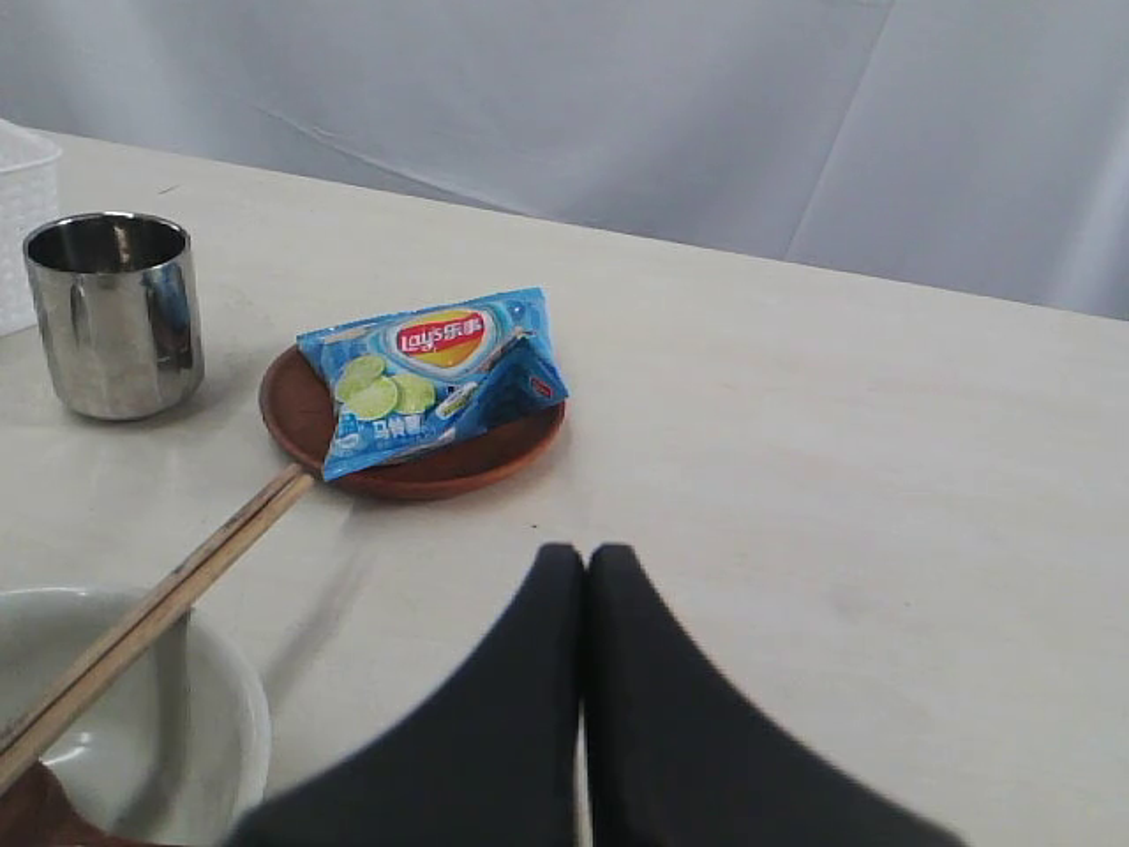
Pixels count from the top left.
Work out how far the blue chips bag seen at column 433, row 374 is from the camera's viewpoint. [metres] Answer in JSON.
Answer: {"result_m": 0.396}
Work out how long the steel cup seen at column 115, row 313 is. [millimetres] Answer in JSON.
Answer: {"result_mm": 99}
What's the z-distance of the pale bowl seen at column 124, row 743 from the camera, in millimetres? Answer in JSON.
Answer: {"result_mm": 269}
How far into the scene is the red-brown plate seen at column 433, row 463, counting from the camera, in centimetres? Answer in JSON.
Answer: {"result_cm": 40.9}
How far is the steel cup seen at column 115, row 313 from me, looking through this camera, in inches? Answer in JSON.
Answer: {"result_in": 15.0}
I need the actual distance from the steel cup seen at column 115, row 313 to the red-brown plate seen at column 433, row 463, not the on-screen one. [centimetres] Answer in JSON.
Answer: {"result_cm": 15.2}
